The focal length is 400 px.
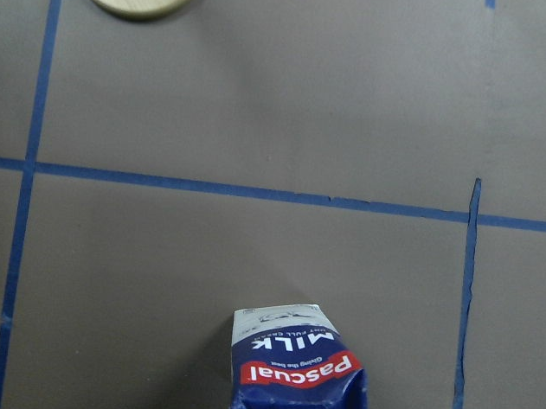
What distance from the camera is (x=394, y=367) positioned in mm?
358

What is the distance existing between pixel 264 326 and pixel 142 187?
0.172m

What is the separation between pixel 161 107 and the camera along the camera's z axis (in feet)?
1.177

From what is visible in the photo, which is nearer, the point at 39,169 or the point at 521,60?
the point at 39,169

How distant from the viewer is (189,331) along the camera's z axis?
34.8cm

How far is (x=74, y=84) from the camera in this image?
14.00 inches

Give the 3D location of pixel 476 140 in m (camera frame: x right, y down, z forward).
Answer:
(0.190, -0.060, 0.375)

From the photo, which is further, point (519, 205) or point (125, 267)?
point (519, 205)

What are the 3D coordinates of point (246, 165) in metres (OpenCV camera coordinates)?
(-0.024, -0.035, 0.361)

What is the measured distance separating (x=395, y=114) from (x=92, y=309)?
0.320 metres

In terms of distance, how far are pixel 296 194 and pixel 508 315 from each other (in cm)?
22.4

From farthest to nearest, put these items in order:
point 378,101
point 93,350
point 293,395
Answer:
point 378,101, point 93,350, point 293,395

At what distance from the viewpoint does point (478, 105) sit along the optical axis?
1.239 feet

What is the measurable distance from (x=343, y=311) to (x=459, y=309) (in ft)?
0.350

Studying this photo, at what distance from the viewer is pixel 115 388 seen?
34.1cm

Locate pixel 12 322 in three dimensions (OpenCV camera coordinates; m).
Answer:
(-0.221, 0.101, 0.340)

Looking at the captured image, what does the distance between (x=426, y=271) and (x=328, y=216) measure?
10.2 centimetres

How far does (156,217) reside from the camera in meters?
0.353

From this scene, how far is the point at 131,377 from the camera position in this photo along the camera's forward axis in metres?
0.343

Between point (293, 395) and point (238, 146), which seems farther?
point (238, 146)

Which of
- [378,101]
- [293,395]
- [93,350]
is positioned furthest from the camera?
[378,101]

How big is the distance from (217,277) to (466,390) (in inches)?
9.69

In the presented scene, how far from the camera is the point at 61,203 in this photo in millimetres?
349
